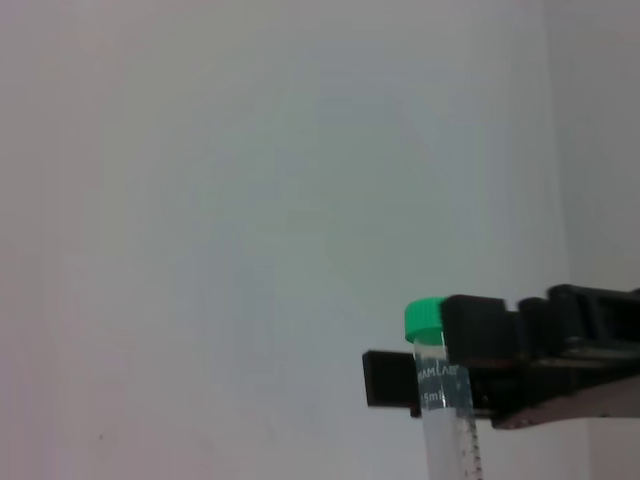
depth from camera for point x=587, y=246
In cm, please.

Depth: 61.0 centimetres.

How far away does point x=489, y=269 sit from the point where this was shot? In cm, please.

It's about 56.1 centimetres away.

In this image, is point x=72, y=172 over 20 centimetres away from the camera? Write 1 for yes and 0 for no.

1

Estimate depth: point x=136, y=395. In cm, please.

38.2 centimetres or so.

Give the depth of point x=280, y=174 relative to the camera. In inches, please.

Point x=280, y=174 sits about 18.1 inches away.

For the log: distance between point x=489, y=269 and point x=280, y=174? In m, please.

approx 0.223 metres

